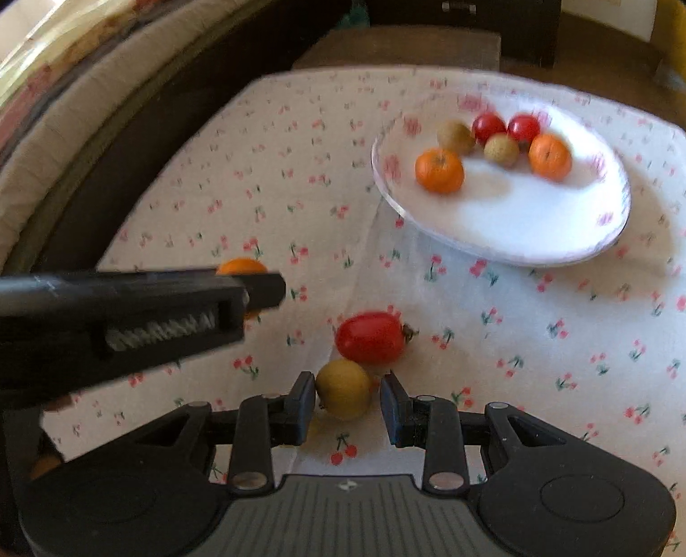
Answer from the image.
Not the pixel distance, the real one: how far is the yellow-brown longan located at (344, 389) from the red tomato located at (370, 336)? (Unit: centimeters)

about 3.7 centimeters

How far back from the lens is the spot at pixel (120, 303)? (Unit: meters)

about 0.061 meters

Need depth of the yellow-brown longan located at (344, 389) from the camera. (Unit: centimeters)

about 13.4 centimeters

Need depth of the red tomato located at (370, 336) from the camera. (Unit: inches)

about 6.5 inches

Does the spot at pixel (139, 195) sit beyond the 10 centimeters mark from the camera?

yes

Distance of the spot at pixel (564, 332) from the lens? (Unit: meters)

about 0.161 meters

